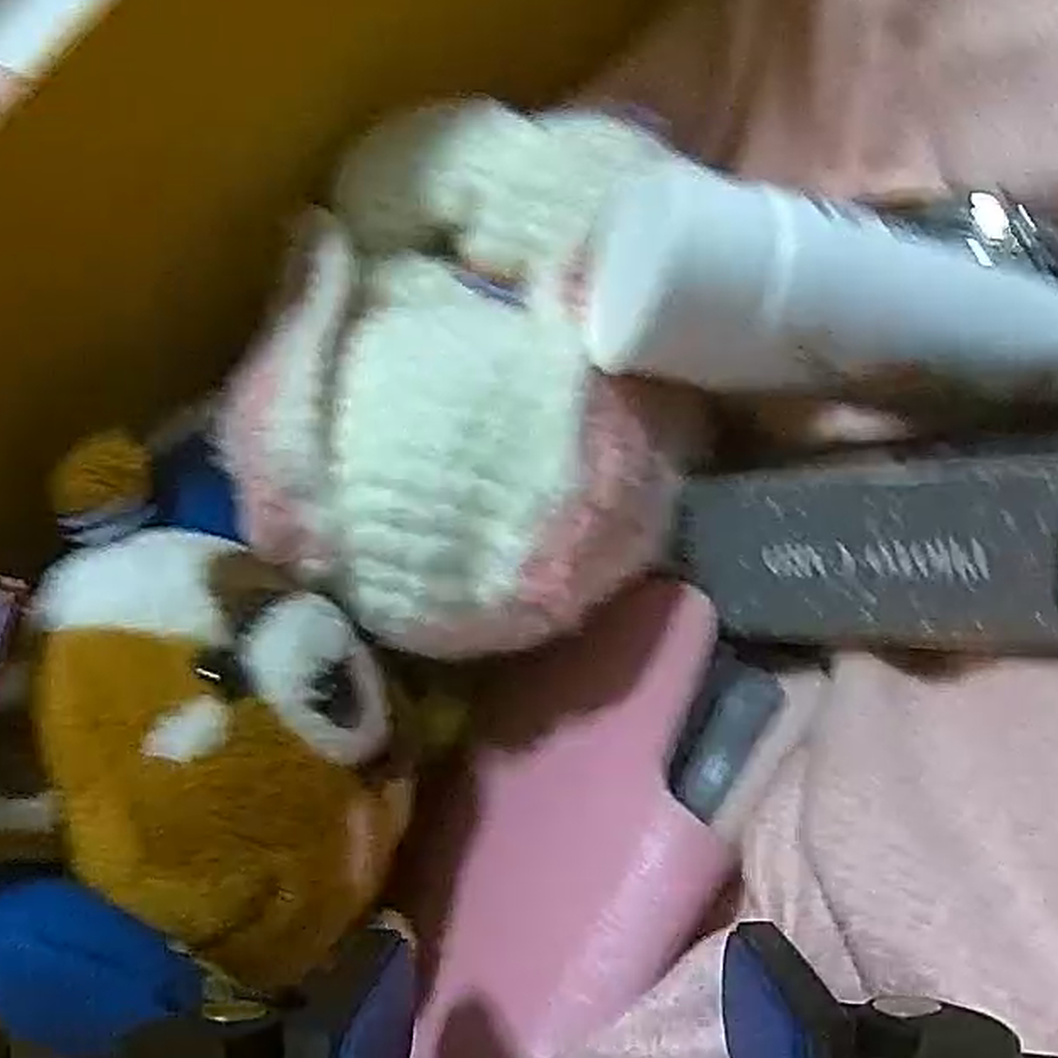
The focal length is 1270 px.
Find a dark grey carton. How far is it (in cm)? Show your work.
Location: (891, 561)
Endpoints: (952, 449), (976, 652)
Size in the image = sqrt((976 - 952)**2 + (652 - 449)**2) = 204 px
Physical size ~ 2.5 cm
Depth = focal length * physical size / size in the image = 1270 * 2.5 / 204 = 15.6 cm
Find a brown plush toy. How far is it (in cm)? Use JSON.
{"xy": [217, 762], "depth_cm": 15.6}
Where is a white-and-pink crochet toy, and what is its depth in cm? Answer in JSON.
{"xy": [451, 442], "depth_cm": 16.5}
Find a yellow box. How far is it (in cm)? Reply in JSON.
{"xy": [166, 254], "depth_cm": 19.4}
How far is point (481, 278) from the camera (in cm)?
19.6
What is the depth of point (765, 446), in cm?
17.9
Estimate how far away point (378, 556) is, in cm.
16.7
